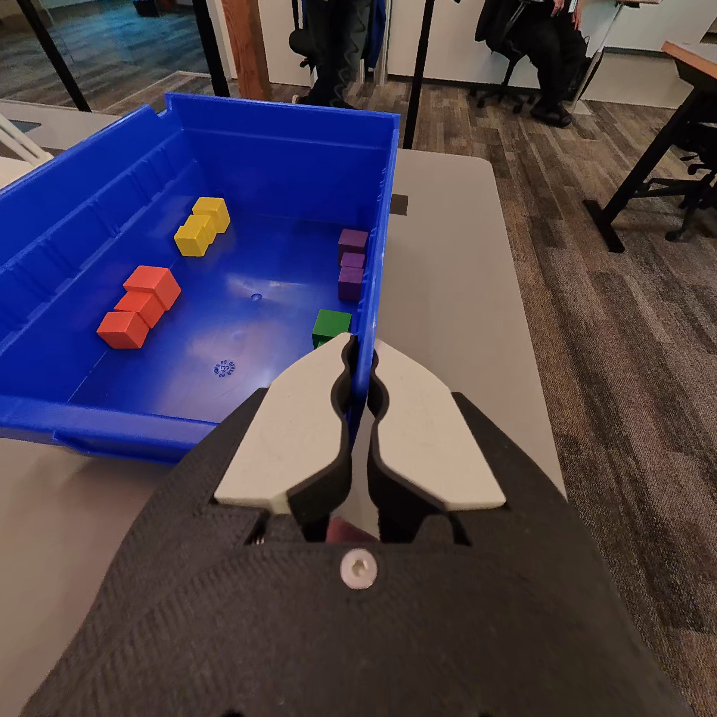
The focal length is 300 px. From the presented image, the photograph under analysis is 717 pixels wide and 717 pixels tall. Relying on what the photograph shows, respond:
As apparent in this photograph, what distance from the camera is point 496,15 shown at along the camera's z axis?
263.9 cm

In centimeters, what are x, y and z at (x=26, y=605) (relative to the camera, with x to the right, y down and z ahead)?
(-15.9, 11.8, 14.4)

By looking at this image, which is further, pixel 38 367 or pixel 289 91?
pixel 289 91

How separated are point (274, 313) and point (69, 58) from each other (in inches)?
219.13

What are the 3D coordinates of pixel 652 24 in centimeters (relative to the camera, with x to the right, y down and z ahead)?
(304.2, -345.5, 310.8)

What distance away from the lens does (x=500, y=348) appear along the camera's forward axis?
24.8 centimetres

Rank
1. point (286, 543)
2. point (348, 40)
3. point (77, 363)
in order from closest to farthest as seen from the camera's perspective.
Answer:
point (286, 543) → point (77, 363) → point (348, 40)

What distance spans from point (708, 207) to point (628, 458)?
88.73 inches

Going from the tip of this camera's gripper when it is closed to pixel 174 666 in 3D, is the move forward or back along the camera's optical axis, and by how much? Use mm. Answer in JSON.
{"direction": "back", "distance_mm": 105}

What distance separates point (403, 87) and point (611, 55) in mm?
2231

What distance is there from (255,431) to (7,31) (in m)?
7.159

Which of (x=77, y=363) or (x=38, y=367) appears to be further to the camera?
(x=77, y=363)

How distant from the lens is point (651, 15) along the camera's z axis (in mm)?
3061

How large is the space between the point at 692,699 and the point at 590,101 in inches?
194.46

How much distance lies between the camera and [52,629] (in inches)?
5.50

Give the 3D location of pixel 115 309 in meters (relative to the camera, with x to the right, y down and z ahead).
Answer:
(-0.181, -0.037, 0.225)

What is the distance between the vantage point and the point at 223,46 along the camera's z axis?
3.071m

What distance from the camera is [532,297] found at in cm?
148.5

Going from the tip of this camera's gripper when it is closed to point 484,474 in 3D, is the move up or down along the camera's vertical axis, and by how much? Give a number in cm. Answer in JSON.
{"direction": "down", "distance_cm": 3.5}

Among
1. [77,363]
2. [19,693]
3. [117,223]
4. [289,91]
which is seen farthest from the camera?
[289,91]

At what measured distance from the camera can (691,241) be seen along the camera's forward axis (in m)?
1.838

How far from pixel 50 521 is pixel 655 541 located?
4.452ft

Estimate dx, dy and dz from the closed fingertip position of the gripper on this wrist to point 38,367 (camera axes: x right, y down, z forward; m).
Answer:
(-0.195, 0.013, 0.038)

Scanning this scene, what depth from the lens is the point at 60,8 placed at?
4196 millimetres

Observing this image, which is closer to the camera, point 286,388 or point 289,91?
point 286,388

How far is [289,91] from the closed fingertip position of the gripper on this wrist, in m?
4.084

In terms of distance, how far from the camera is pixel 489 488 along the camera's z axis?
2.65 inches
